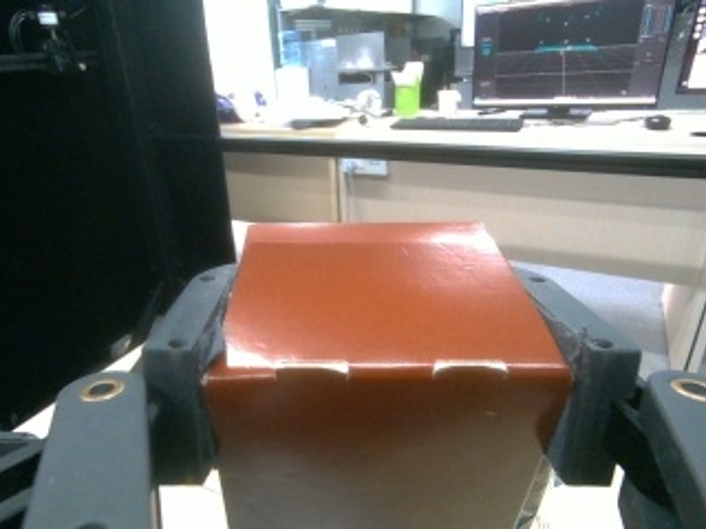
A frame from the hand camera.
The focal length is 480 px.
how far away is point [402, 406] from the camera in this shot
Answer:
0.08 m
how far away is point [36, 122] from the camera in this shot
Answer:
1.21 m
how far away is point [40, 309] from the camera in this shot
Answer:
1.29 m
